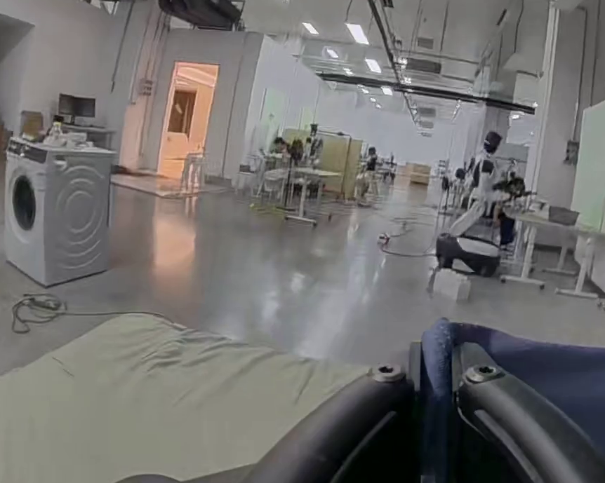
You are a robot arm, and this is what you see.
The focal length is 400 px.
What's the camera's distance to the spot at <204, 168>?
about 24.1 feet
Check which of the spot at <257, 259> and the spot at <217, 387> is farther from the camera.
the spot at <257, 259>
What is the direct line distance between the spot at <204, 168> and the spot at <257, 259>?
about 13.1 feet
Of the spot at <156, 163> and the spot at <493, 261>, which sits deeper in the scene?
the spot at <156, 163>
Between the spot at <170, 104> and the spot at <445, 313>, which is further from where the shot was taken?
the spot at <170, 104>
